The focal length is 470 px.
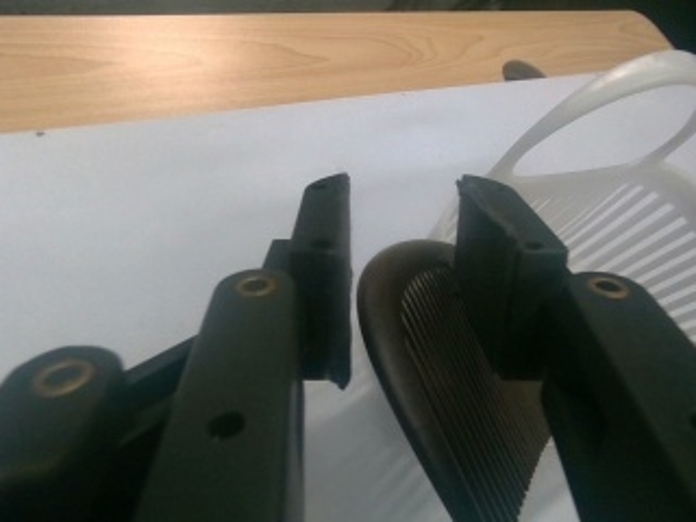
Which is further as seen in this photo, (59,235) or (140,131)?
(140,131)

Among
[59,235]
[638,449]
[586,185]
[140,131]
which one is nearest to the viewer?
[638,449]

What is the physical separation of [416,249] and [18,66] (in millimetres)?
264

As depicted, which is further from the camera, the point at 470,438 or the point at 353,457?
the point at 353,457

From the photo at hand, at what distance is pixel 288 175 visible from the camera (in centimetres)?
24.7

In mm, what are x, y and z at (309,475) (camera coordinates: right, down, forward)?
(-15, 83, 184)

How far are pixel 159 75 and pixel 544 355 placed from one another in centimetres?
27.2

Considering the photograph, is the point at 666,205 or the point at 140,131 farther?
the point at 140,131

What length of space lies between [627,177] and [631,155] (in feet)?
0.67

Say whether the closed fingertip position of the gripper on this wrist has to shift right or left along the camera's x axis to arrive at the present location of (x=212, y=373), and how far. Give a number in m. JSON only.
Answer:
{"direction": "left", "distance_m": 0.029}

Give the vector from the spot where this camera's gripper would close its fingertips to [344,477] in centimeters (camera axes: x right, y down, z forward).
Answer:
(-1.2, 9.1, 8.0)

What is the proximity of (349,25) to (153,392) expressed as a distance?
0.34m

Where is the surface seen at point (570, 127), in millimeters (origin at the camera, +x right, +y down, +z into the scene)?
(167, -100, 344)

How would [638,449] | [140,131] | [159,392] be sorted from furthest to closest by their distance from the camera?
[140,131] > [159,392] > [638,449]

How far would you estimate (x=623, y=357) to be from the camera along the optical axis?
2.36 inches

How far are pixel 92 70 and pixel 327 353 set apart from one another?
0.25 metres

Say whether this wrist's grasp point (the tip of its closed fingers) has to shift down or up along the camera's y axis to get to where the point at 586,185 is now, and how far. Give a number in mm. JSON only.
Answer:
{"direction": "up", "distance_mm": 24}

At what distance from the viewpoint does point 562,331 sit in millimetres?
74

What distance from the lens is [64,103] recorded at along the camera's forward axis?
9.91 inches

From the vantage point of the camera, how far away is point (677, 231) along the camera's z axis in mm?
197

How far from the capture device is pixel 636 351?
6.1 centimetres

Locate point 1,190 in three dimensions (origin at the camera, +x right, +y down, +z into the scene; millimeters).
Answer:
(-143, -29, 201)

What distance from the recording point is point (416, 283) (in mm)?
86

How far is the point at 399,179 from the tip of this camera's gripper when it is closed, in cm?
16.6

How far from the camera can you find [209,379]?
0.06 m

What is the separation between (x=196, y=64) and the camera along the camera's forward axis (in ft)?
0.95
